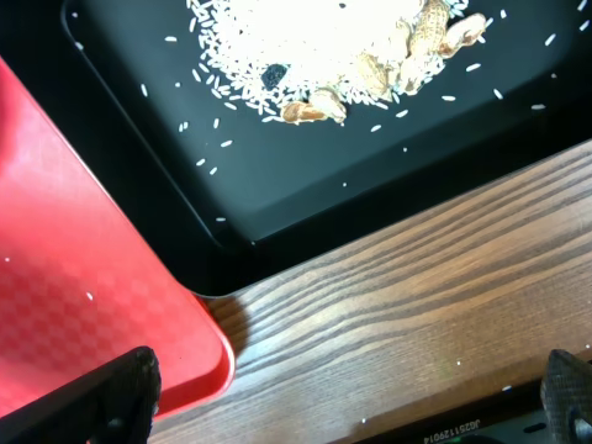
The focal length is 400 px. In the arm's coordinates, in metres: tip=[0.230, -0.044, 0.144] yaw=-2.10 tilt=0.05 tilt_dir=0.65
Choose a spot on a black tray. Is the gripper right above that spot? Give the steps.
Black tray: pixel (472, 137)
Where the gripper would land: (364, 177)
Gap right in the image ≈ 0.058 m
Gap up in the image ≈ 0.025 m
Image right, in the arm's axes = (cos(yaw), sin(yaw)) = (cos(-2.10), sin(-2.10)) = (-0.505, -0.863)
Image up, in the arm's axes = (-sin(yaw), cos(yaw)) = (0.863, -0.505)
Move = gap right · image right + gap up · image up = 0.058 · (-0.505, -0.863) + 0.025 · (0.863, -0.505) = (-0.008, -0.063) m
Target = tip + move = (0.230, -0.044) + (-0.008, -0.063) = (0.222, -0.107) m
Length of the move = √((-0.008)² + (-0.063)²) = 0.064 m
Lined up (within 0.02 m)? 0.064 ≥ 0.02, so no
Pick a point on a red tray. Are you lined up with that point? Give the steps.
Red tray: pixel (73, 296)
Where the gripper would land: (364, 177)
Gap right in the image ≈ -0.211 m
Gap up in the image ≈ -0.095 m
Image right, in the arm's axes = (cos(yaw), sin(yaw)) = (cos(-2.10), sin(-2.10)) = (-0.505, -0.863)
Image up, in the arm's axes = (-sin(yaw), cos(yaw)) = (0.863, -0.505)
Move = gap right · image right + gap up · image up = -0.211 · (-0.505, -0.863) + (-0.095) · (0.863, -0.505) = (0.025, 0.230) m
Target = tip + move = (0.230, -0.044) + (0.025, 0.230) = (0.255, 0.186) m
Length of the move = √(0.025² + 0.230²) = 0.231 m
Lined up (within 0.02 m)? 0.231 ≥ 0.02, so no
